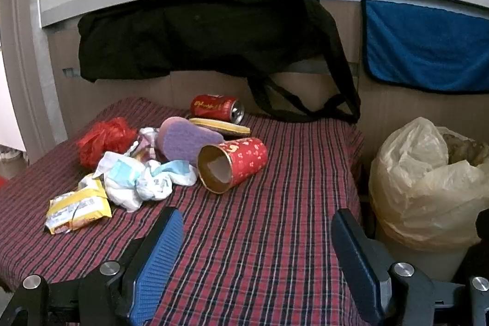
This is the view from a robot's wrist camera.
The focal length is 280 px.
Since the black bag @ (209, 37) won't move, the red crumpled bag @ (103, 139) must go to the right in the image to meet it.
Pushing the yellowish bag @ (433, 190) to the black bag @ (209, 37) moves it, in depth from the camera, farther
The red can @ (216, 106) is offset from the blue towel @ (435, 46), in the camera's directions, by 44.9 cm to the left, 12.3 cm down and 10.0 cm forward.
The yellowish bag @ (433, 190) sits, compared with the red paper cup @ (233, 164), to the right in the photo.
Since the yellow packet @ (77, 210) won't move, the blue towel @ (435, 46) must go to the left in the image to meet it.
